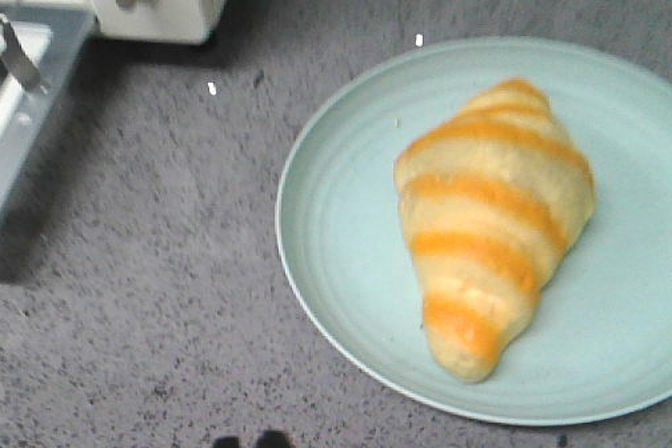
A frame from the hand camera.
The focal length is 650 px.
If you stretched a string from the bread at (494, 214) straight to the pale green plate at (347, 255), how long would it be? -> Approximately 0.071 meters.
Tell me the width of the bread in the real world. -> Probably around 0.078 meters.
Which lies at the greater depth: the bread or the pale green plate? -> That's the pale green plate.
